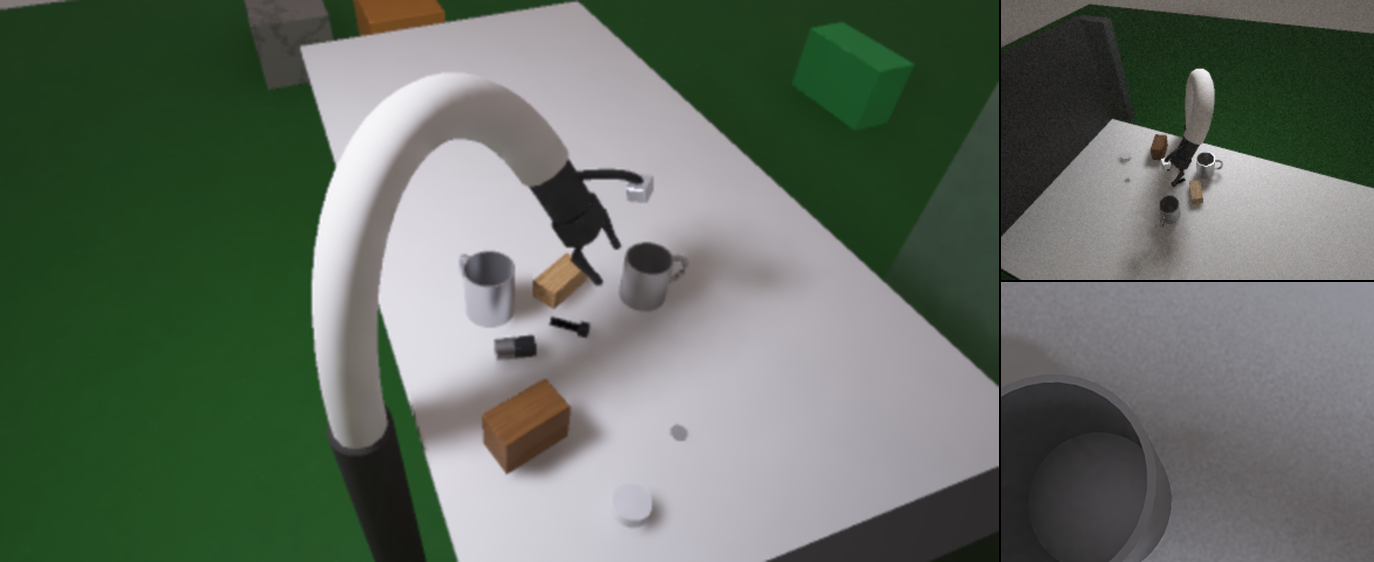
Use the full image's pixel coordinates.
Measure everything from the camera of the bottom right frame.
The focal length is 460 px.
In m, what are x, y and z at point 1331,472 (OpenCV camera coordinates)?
(0.071, 0.025, 0.233)

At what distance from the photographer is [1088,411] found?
0.653ft

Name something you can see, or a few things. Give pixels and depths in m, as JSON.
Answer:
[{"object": "mug", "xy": [1050, 484], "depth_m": 0.231}]

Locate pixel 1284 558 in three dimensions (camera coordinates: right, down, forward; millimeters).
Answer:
(46, 66, 223)

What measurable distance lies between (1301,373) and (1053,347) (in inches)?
5.27

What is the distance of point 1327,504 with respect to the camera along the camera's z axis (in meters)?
0.229

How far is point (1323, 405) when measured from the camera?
24.2cm

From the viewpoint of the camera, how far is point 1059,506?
0.750 feet

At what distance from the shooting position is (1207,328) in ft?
0.835

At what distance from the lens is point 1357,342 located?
25.0 centimetres

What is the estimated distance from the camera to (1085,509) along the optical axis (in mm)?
228

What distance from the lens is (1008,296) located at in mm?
263
